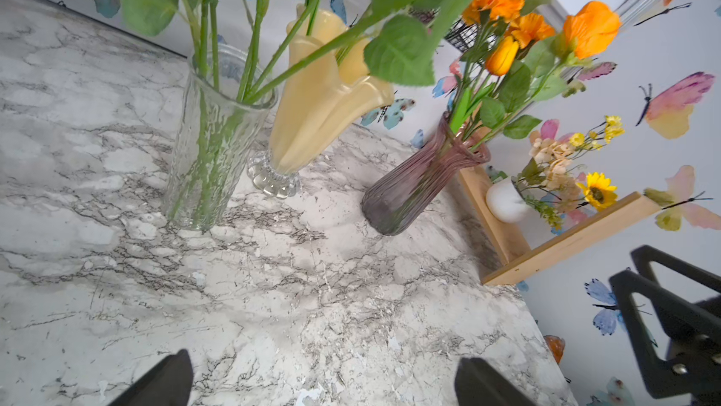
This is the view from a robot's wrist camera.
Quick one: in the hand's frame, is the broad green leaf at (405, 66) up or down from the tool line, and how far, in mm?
In the end effector's frame, the vertical correction needed to align with the broad green leaf at (405, 66) is 81 mm up.
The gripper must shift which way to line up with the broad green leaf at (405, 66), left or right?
Relative to the gripper, the broad green leaf at (405, 66) is on the right.
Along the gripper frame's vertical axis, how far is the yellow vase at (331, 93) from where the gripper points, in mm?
The up/down offset of the yellow vase at (331, 93) from the tool axis, in the tool frame, is 52 mm up.
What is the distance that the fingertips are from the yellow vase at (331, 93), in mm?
The straight-line distance between the gripper tips and the yellow vase at (331, 93) is 260 mm.
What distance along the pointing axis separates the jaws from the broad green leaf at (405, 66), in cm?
The gripper's remaining advance to be level with the broad green leaf at (405, 66) is 11.4 cm.
